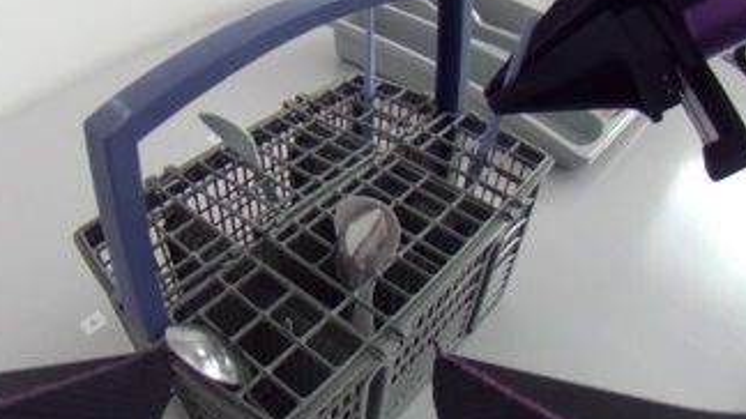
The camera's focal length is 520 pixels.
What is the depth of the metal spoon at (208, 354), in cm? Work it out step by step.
Actual size ≈ 2.9 cm
Endpoints: (172, 325), (242, 381)
Size in pixels = √((242 − 172)² + (381 − 325)²) = 90 px
Depth = focal length × actual size ÷ size in pixels = 520 × 2.9 ÷ 90 = 16.8 cm
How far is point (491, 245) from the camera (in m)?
0.246
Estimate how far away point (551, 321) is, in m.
0.338
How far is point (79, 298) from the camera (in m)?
0.355
